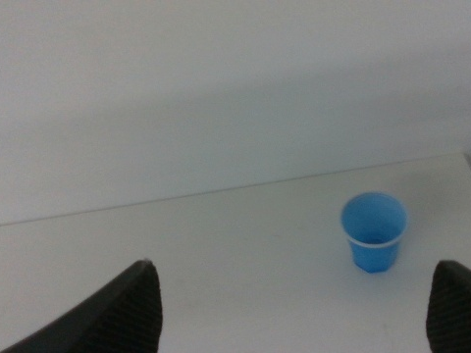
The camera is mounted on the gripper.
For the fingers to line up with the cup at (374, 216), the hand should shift 10.9 centimeters to the right.
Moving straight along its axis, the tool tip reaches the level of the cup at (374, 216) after 35.0 centimeters.
